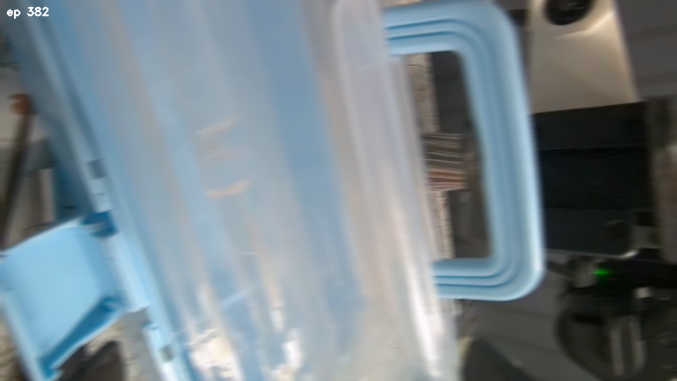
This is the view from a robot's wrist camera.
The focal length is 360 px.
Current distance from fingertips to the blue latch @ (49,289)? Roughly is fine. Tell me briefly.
Close to 113 millimeters.
